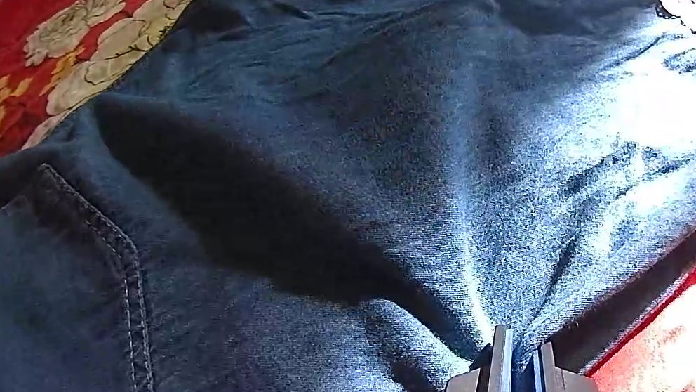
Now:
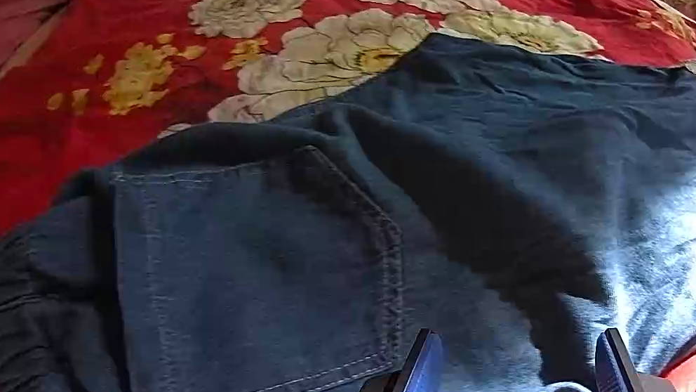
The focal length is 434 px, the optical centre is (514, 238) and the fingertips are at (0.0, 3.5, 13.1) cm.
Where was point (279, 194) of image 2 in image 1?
[29, 234]
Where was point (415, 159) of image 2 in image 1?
[160, 142]
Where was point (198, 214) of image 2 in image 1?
out of view
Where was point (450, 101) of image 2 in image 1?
[235, 48]
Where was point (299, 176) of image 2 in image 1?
[41, 206]
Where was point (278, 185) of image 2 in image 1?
[29, 223]
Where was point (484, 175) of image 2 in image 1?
[235, 145]
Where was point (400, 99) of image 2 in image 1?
[174, 65]
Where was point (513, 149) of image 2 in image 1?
[298, 95]
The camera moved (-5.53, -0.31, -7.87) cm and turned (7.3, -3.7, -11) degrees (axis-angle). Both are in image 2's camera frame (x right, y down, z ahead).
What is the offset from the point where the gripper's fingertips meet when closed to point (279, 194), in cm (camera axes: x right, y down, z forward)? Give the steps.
Match in image 1: (29, 234)
Lens distortion: too large to triangulate
Depth by eye ≈ 16.3 cm
Right of the camera ≈ -9.9 cm
Down from the camera ≈ -1.8 cm
Offset = (right, down, depth) − fingertips = (-9.9, -1.8, 16.3) − (0.0, 3.5, 13.1) = (-9.9, -5.3, 3.2) cm
Would the fingertips close on that exact spot? no
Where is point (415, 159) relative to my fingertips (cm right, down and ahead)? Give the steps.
Match in image 1: (160, 142)
Lens distortion: too large to triangulate
Depth by eye ≈ 18.9 cm
Right of the camera ≈ -4.5 cm
Down from the camera ≈ -3.5 cm
Offset = (right, down, depth) − fingertips = (-4.5, -3.5, 18.9) − (0.0, 3.5, 13.1) = (-4.5, -7.0, 5.8) cm
Would the fingertips close on that exact spot? no
